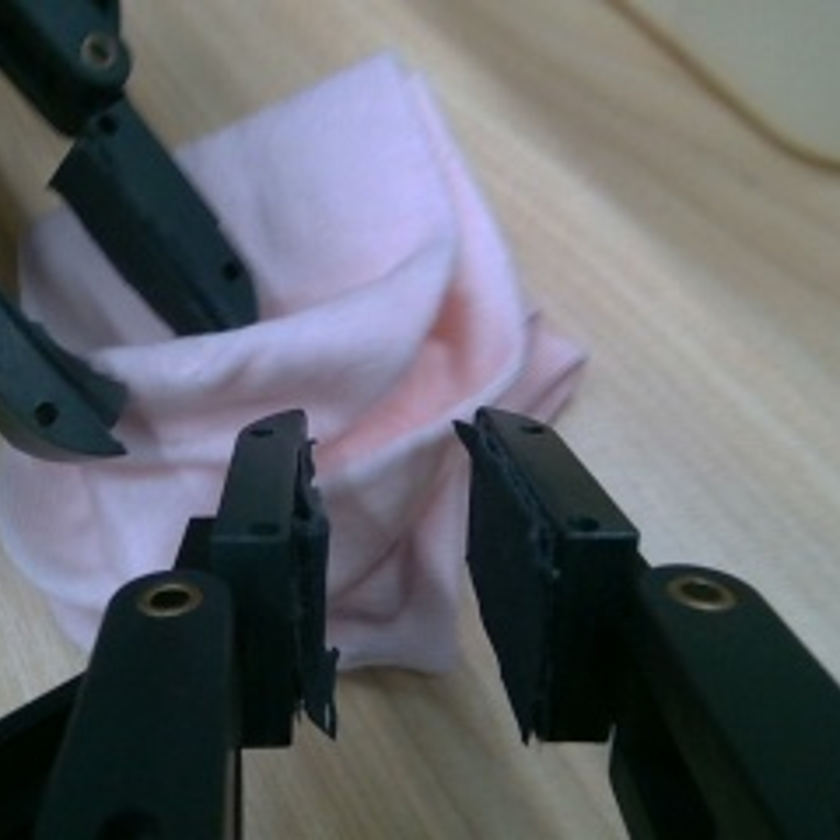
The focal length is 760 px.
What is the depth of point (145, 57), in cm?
19.2
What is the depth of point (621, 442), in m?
0.137
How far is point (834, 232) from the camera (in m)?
0.155
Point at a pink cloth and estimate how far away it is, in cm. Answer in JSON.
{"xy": [397, 341], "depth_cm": 10.3}
